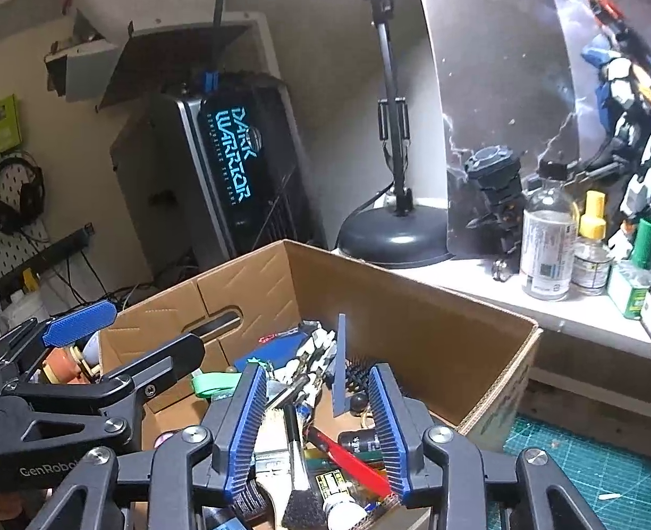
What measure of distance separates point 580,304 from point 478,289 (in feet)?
0.32

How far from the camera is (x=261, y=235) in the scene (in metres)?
0.45

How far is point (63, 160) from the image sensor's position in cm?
62.2

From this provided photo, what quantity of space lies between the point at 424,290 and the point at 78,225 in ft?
2.86

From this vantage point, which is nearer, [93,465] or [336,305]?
[93,465]

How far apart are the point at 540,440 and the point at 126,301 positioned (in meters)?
0.88

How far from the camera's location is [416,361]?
0.30 meters

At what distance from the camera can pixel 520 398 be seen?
206 mm

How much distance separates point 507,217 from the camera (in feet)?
0.87

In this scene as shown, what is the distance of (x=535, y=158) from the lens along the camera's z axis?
274mm

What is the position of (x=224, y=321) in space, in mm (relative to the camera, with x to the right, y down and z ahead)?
(-134, 74, 417)

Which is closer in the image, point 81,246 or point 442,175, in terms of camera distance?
point 442,175

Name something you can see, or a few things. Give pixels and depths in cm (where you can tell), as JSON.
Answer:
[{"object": "green cutting mat", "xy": [627, 522]}, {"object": "brown cardboard box", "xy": [430, 315], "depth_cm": 27.1}]

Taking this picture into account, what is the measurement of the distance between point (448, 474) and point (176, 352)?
11.9cm

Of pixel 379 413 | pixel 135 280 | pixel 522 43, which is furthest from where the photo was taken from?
pixel 135 280

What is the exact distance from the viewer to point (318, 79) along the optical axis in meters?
0.48

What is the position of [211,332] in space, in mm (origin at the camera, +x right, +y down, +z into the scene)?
(-149, 88, 407)

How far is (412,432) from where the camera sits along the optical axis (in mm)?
81
